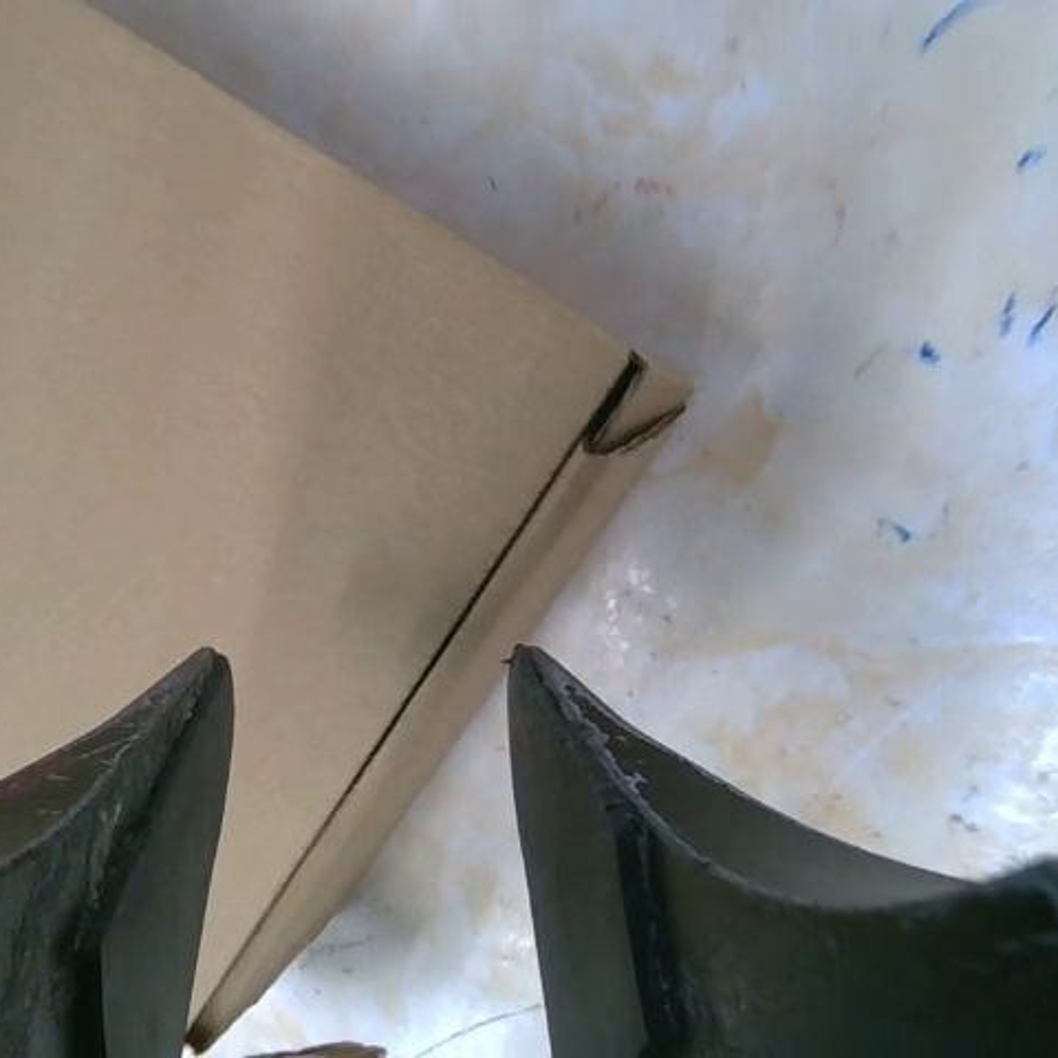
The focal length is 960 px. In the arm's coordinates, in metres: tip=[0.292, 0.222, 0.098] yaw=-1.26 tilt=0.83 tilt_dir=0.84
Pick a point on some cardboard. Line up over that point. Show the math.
Cardboard: pixel (80, 402)
Going straight down, the gripper lands at: (427, 635)
Gap right in the image: about -0.078 m
Gap up in the image: about 0.038 m
Image right, in the arm's axes = (cos(yaw), sin(yaw)) = (cos(-1.26), sin(-1.26)) = (0.306, -0.952)
Image up, in the arm's axes = (-sin(yaw), cos(yaw)) = (0.952, 0.306)
Move = gap right * image right + gap up * image up = -0.078 * (0.306, -0.952) + 0.038 * (0.952, 0.306) = (0.012, 0.086) m
New position = tip + move = (0.292, 0.222) + (0.012, 0.086) = (0.304, 0.308) m
Length of the move = sqrt(0.012^2 + 0.086^2) = 0.087 m
Lined up before the move (within 0.02 m)? 0.087 >= 0.02, so no
